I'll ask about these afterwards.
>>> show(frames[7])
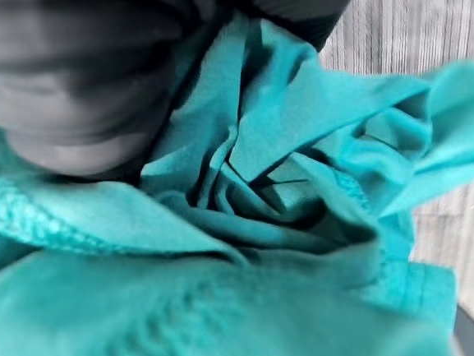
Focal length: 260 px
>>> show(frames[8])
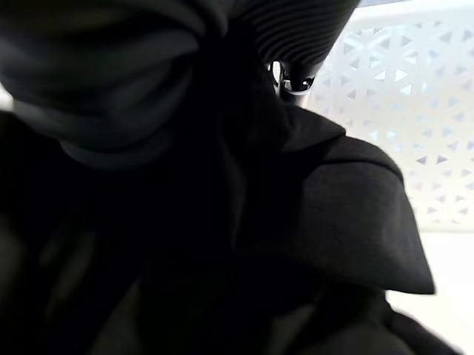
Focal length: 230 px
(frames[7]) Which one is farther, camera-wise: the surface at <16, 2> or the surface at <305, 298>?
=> That's the surface at <305, 298>.
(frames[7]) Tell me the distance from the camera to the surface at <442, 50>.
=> Approximately 40.9 cm.
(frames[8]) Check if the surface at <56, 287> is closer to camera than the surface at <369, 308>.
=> No.
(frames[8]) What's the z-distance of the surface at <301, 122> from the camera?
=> About 9.3 cm.
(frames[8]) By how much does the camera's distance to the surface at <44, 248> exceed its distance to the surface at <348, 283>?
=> Depth difference is 3.1 cm.
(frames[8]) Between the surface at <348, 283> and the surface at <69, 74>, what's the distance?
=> They're about 8.9 cm apart.
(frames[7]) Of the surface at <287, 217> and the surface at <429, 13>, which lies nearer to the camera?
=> The surface at <287, 217> is in front.
